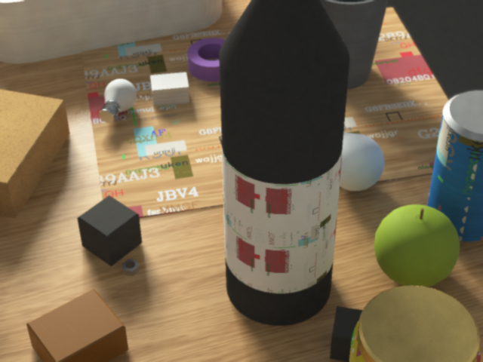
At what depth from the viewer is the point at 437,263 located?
0.752 metres

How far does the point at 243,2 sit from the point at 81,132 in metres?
0.289

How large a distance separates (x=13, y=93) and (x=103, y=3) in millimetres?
160

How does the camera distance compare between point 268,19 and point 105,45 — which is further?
point 105,45

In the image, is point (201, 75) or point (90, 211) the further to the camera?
point (201, 75)

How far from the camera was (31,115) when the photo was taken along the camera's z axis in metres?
0.898

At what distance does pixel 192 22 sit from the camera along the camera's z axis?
107.0 cm

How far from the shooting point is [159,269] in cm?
80.9

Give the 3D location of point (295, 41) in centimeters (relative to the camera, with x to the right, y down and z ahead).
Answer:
(3.4, -8.8, 59.8)

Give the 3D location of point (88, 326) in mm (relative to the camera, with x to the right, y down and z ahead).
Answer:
(-117, 111, 725)

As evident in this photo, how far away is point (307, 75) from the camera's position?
60.5cm

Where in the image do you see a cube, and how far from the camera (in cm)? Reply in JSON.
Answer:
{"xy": [109, 230], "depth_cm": 79.2}

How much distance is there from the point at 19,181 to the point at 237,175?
0.870 feet

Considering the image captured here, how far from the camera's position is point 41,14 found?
1.003m

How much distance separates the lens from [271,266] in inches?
28.21

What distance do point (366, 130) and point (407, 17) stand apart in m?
1.866

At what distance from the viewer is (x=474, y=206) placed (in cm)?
79.5

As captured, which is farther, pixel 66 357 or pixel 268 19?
pixel 66 357
